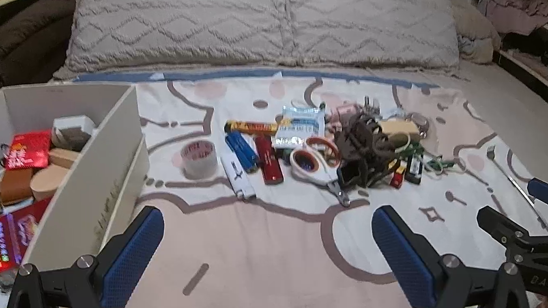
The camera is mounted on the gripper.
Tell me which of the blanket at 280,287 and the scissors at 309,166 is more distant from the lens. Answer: The scissors.
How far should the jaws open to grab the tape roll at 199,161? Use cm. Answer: About 4.1 cm.
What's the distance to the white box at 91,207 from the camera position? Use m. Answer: About 0.153 m.
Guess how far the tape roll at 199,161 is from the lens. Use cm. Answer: About 28.1 cm.
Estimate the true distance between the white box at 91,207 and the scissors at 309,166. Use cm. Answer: About 23.7 cm.
